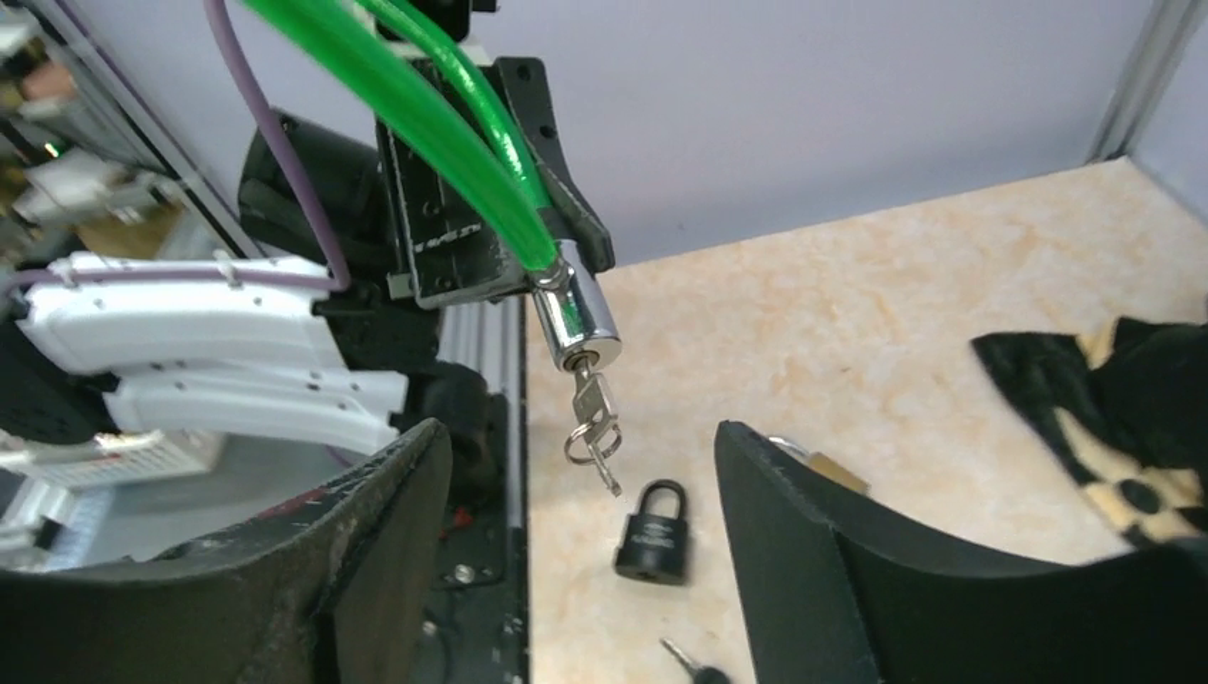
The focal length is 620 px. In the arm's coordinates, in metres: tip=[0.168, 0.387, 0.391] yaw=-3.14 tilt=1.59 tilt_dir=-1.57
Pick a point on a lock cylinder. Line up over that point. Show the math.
Lock cylinder: at (574, 311)
Where the gripper would land: below the image
Error right in the image: about -0.006 m
Error up in the image: about 0.047 m
Image right, in the arm's axes = (cos(yaw), sin(yaw)) = (cos(-3.14), sin(-3.14)) = (-1.000, -0.002)
Image up, in the arm's axes = (-sin(yaw), cos(yaw)) = (0.002, -1.000)
Move = error right * image right + error up * image up = -0.006 * (-1.000, -0.002) + 0.047 * (0.002, -1.000) = (0.006, -0.047) m
Target = tip + move = (0.168, 0.387) + (0.006, -0.047) = (0.174, 0.340) m
Distance to move = sqrt(0.006^2 + (-0.047)^2) = 0.047 m
Lined up before moving (within 0.02 m)? 0.047 >= 0.02, so no
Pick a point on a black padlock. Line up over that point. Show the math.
Black padlock: at (651, 530)
Where the gripper would land: below the image
Error right in the image: about -0.017 m
Error up in the image: about 0.136 m
Image right, in the arm's axes = (cos(yaw), sin(yaw)) = (cos(-3.14), sin(-3.14)) = (-1.000, -0.002)
Image up, in the arm's axes = (-sin(yaw), cos(yaw)) = (0.002, -1.000)
Move = error right * image right + error up * image up = -0.017 * (-1.000, -0.002) + 0.136 * (0.002, -1.000) = (0.017, -0.136) m
Target = tip + move = (0.168, 0.387) + (0.017, -0.136) = (0.185, 0.251) m
Distance to move = sqrt(0.017^2 + (-0.136)^2) = 0.137 m
Lined up before moving (within 0.02 m)? 0.137 >= 0.02, so no
